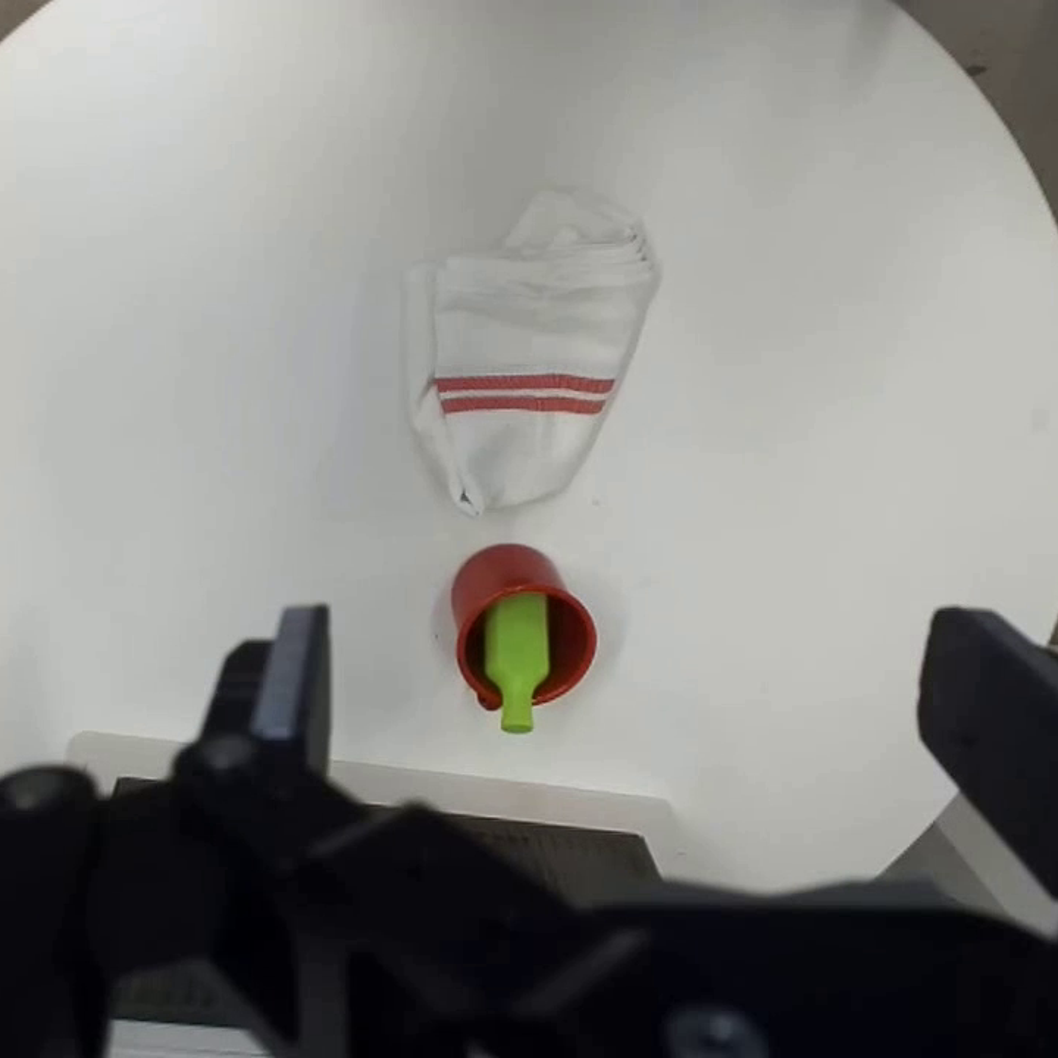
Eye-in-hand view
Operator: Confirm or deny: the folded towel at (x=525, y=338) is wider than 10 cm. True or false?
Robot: True.
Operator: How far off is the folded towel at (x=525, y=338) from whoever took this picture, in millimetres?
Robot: Roughly 681 mm.
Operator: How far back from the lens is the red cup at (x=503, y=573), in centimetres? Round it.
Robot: Close to 72 cm.
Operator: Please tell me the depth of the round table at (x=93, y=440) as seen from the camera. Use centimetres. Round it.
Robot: The round table at (x=93, y=440) sits about 72 cm away.
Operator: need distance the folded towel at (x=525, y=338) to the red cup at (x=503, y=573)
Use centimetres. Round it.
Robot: It's about 16 cm.
